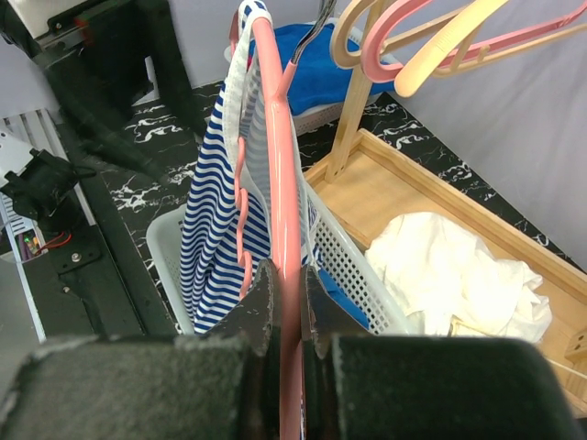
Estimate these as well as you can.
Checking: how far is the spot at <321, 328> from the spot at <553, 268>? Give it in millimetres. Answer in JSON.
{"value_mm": 731}

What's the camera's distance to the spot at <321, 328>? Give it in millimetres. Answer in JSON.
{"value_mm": 81}

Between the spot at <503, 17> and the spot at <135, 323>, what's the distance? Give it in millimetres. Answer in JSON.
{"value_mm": 794}

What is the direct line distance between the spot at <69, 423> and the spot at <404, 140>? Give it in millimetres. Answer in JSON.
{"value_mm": 876}

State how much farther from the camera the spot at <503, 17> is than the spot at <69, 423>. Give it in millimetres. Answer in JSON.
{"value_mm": 589}

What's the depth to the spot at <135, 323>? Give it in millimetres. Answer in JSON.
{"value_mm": 538}

